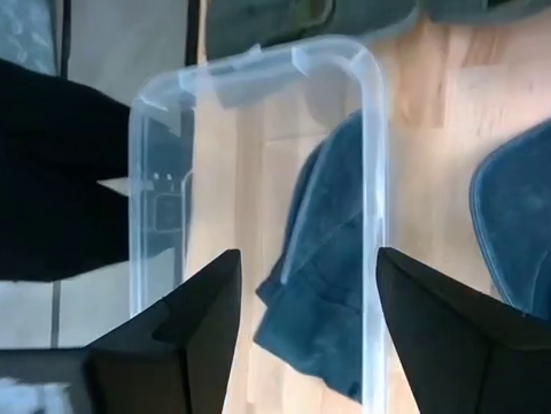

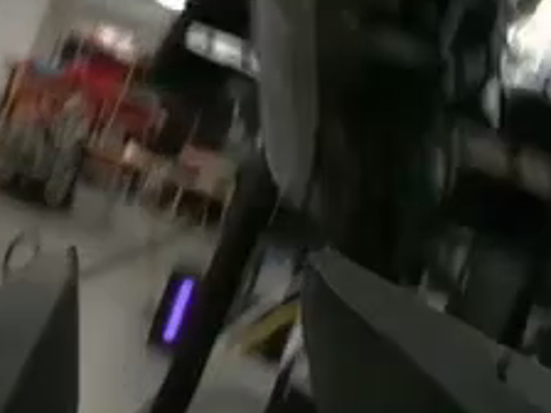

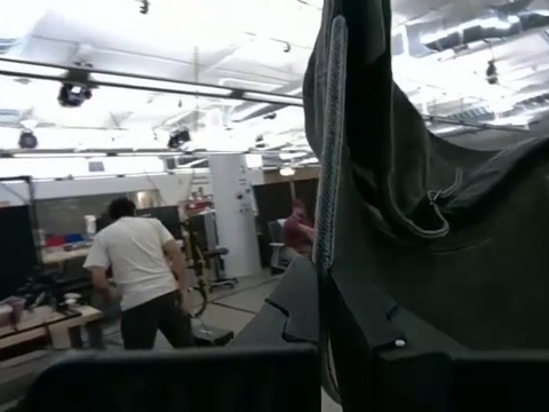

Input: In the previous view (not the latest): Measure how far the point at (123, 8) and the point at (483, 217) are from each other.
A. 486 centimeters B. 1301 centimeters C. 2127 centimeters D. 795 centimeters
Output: A
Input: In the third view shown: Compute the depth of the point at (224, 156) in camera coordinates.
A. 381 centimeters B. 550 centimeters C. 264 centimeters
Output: B
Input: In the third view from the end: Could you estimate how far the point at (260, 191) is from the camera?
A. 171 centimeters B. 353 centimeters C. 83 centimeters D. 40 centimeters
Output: D
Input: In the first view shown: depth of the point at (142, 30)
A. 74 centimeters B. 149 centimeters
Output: B
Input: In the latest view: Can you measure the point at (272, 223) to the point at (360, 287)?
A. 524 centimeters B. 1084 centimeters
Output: A
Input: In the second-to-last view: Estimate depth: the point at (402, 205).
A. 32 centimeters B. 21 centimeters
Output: A
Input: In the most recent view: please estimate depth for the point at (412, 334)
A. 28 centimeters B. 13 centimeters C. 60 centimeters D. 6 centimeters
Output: D
